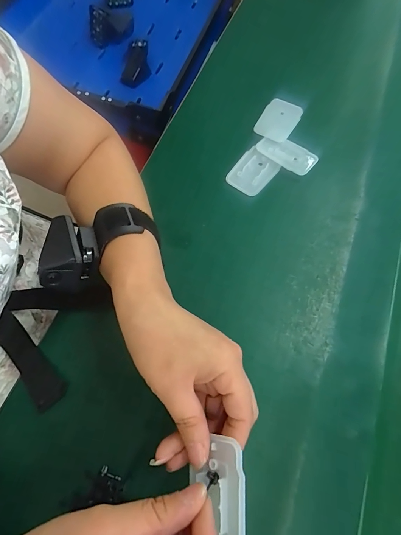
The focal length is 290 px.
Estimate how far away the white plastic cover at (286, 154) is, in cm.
34.0
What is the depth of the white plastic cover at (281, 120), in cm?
36.3
